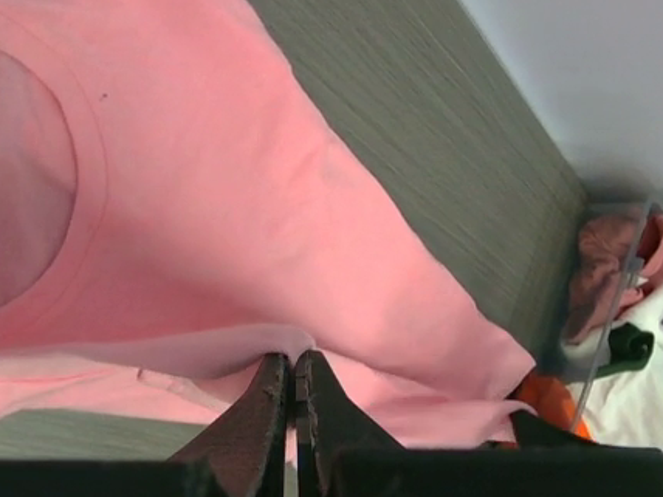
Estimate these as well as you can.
From where the picture was taken, the surface at 403,202 is about 49.8 cm away.
The surface at 256,294 is at a depth of 40.5 cm.
As the crow flies, the surface at 256,294 to the surface at 101,25 is 18.6 cm.
Seen from the camera, the surface at 533,75 lies further off than the surface at 279,3 by about 20.1 cm.
The distance from the camera to the surface at 30,113 is 28.9 cm.
The camera is separated from the surface at 499,16 by 52.5 cm.
The surface at 101,25 is at a depth of 30.6 cm.
